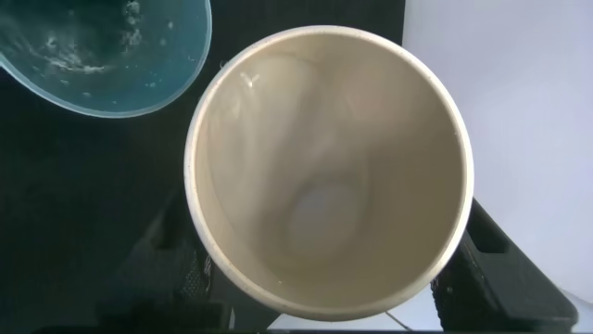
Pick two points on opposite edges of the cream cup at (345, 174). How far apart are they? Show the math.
Actual span ≈ 7.2 cm
Opposite edges: (184, 158), (473, 187)
Span in pixels = √((473 − 184)² + (187 − 158)²) = 290 px
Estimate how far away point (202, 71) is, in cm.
23.6
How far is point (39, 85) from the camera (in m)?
0.10
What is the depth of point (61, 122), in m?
0.19
